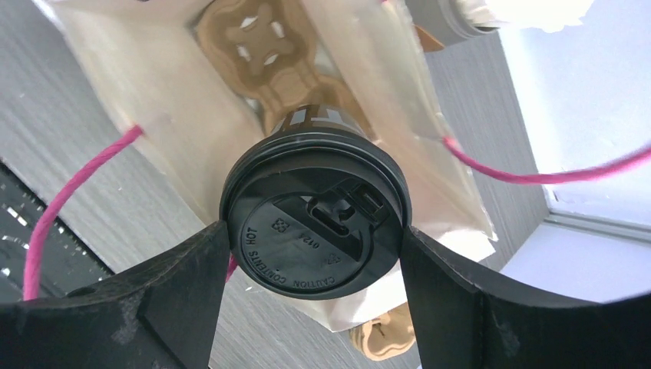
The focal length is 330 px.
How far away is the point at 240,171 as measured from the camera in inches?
5.39

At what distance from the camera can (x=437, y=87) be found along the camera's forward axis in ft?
1.792

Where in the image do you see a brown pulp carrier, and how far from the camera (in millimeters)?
(264, 38), 332 millimeters

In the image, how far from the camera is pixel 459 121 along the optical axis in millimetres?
579

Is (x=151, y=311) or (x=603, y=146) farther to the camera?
(x=603, y=146)

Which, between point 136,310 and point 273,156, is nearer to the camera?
point 136,310

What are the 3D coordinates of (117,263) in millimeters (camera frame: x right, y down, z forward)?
(-221, 80, 356)

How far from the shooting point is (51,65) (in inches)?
12.14

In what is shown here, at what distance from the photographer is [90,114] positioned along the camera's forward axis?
327 mm

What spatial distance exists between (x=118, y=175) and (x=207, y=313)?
295mm

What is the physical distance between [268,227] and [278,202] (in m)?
0.014

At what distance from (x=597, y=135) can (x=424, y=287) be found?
70.0 cm

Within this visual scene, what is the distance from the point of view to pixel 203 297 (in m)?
0.110

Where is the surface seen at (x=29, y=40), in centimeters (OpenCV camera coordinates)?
(-26.5, -13.5, 29.9)

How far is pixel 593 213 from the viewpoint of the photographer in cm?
70.9

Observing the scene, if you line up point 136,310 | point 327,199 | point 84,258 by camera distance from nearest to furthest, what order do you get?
point 136,310 < point 327,199 < point 84,258

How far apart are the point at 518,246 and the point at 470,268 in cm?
74.8

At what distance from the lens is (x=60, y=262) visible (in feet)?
1.084

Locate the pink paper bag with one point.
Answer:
(147, 99)

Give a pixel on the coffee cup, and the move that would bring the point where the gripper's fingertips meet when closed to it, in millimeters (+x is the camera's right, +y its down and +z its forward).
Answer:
(315, 264), offset (0, 17, 2)
